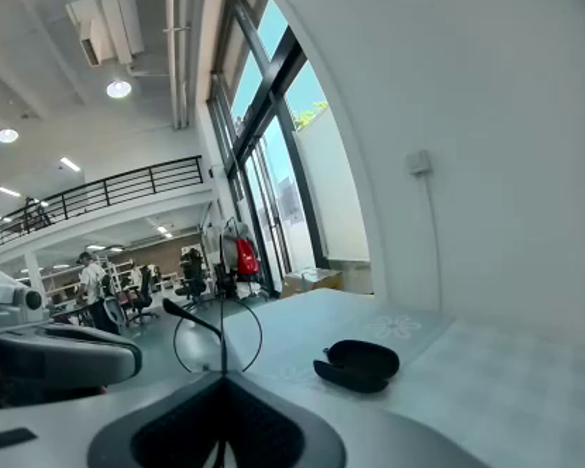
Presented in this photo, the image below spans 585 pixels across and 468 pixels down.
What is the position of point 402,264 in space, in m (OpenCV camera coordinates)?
(0.548, 0.135, 1.053)

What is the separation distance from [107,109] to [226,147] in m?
3.510

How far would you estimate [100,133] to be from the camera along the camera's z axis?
378.7 cm

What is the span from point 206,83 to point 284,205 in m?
3.593

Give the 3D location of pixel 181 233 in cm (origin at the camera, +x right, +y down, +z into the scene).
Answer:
(-294.0, -8.5, 516.7)

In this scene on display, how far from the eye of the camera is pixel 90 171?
3.707 m

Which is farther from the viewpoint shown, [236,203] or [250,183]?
[236,203]

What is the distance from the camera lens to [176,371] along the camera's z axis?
1609 millimetres

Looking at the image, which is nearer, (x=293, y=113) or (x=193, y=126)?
(x=293, y=113)

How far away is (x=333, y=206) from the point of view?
1.991m

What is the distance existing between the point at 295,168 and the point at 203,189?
11.874ft

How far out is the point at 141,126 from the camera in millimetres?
4330

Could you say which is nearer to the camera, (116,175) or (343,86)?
(343,86)

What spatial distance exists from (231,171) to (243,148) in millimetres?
1100

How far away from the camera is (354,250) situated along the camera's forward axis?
1868 millimetres

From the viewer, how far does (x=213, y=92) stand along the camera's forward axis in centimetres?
419.0

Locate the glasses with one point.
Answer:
(217, 323)

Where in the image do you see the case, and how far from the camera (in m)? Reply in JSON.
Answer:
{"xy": [358, 364], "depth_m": 0.441}

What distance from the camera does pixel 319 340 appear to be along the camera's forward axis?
606 millimetres
